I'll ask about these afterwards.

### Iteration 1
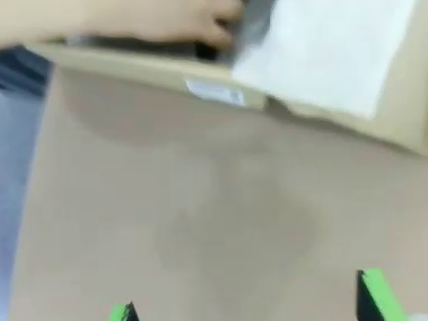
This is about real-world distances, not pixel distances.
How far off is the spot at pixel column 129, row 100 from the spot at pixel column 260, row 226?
~19.5cm
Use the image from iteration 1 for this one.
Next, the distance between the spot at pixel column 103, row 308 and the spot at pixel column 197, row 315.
~10.9cm

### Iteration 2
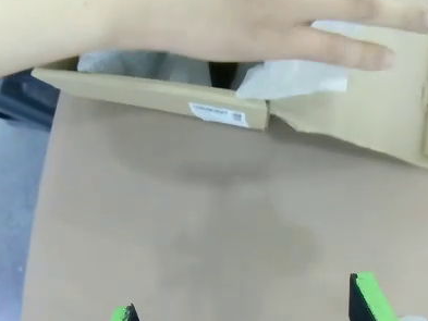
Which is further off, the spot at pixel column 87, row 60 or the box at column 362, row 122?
the box at column 362, row 122
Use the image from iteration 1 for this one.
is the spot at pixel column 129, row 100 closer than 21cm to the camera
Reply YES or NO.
NO
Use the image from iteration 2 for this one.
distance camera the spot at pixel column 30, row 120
~122.9cm
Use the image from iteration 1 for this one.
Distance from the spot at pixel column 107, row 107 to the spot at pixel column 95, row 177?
~8.0cm
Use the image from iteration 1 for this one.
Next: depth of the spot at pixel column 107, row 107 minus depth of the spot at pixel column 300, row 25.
~16.6cm
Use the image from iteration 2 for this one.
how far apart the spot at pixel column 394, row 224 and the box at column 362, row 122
~11.6cm
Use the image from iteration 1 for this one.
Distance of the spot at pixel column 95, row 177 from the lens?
~43.8cm
